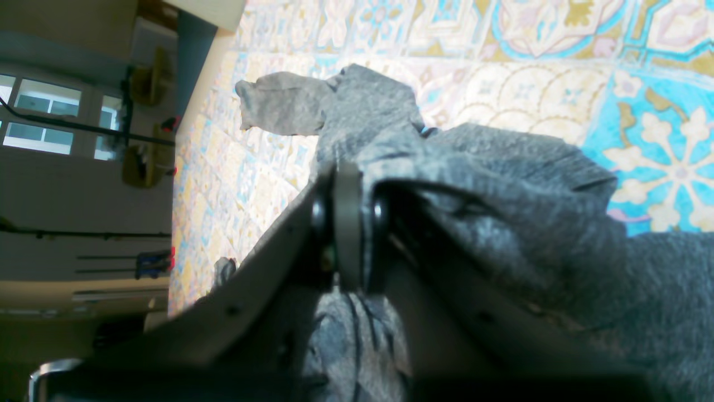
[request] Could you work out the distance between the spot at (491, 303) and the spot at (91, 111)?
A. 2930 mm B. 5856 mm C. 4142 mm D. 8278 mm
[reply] C
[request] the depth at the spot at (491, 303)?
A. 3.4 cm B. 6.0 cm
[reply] B
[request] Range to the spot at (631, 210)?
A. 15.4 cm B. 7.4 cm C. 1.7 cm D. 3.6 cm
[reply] A
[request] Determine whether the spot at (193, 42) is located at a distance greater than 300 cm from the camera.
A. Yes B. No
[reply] B
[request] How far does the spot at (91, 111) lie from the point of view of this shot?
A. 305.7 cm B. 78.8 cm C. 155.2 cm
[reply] A
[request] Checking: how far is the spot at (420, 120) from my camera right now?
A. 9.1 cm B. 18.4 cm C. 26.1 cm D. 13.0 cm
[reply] C
